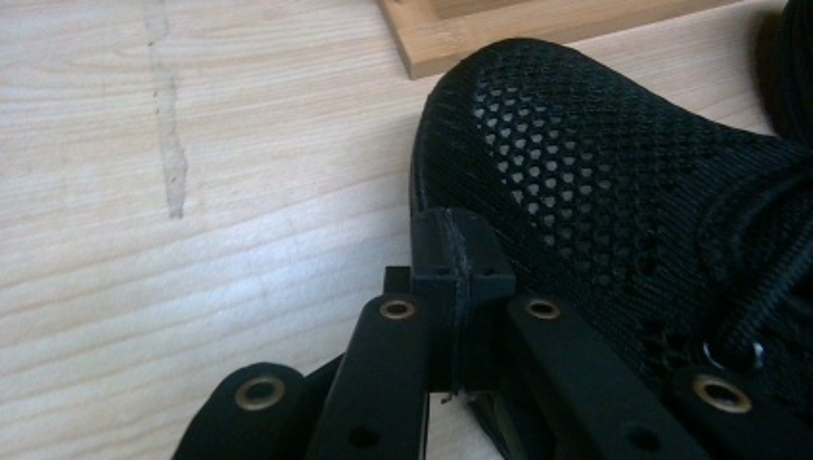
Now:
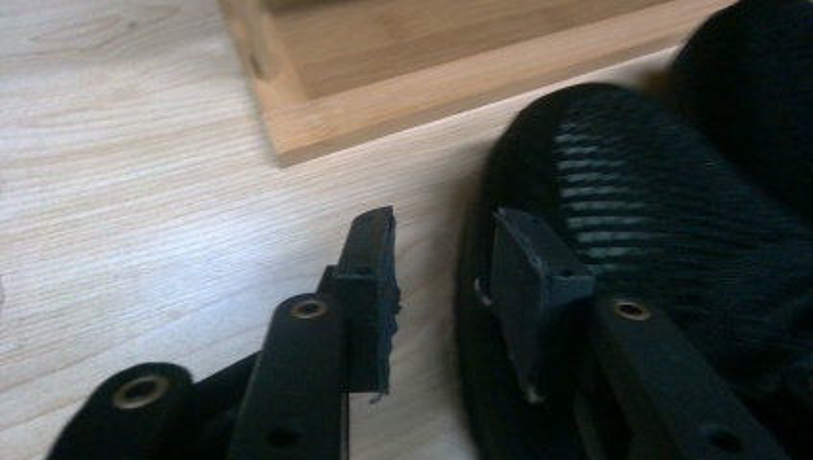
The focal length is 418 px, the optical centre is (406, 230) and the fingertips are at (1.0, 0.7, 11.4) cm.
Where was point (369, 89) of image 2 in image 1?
[492, 13]
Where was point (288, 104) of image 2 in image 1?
[420, 22]
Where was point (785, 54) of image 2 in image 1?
out of view
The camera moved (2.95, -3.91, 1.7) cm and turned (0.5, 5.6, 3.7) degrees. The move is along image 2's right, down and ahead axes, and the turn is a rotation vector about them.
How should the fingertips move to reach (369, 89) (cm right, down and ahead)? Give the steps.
In image 1: (492, 13)
Lens distortion: small
With the camera's turn undone = (492, 13) rotated by (-0.5, -5.6, -3.7) degrees = (436, 17)
Shift in y = 17 - 89 = -72 px
Pixels from centre = 17 - 230 = -213 px
Depth = (focal length * move down - pixels from centre * move ahead) / shift = (418 * (-3.91) - (-213) * 1.7) / (-72) = (-1634.38 - (-362.1)) / (-72) = -1272.28 / (-72) = 17.7 cm
Right of the camera = (x - centre x) * depth / focal length = (369 - 406) * 17.7 / 418 = -1.6 cm
Down from the camera = (y - centre y) * depth / focal length = (89 - 230) * 17.7 / 418 = -6.0 cm
Offset = (right, down, depth) - fingertips = (-1.6, -6.0, 17.7) - (1.0, 0.7, 11.4) = (-2.6, -6.7, 6.3) cm
Between the fingers? no
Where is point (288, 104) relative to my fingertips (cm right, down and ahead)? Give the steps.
In image 1: (420, 22)
Lens distortion: small
With the camera's turn undone = (420, 22) rotated by (-0.5, -5.6, -3.7) degrees = (366, 27)
Shift in x = 366 - 288 = 78 px
Pixels from centre = 366 - 406 = -40 px
Depth = (focal length * move right - pixels from centre * move ahead) / shift = (418 * 2.95 - (-40) * 1.7) / 78 = (1233.1 - (-68)) / 78 = 1301.1 / 78 = 16.7 cm
Right of the camera = (x - centre x) * depth / focal length = (288 - 406) * 16.7 / 418 = -4.7 cm
Down from the camera = (y - centre y) * depth / focal length = (104 - 230) * 16.7 / 418 = -5.0 cm
Offset = (right, down, depth) - fingertips = (-4.7, -5.0, 16.7) - (1.0, 0.7, 11.4) = (-5.7, -5.7, 5.3) cm
Between the fingers? no
